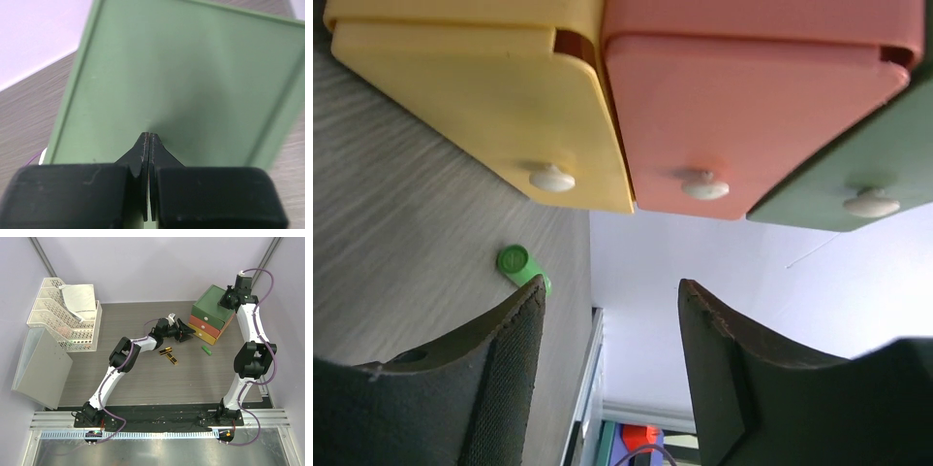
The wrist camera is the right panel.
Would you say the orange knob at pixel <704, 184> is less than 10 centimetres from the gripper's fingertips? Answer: yes
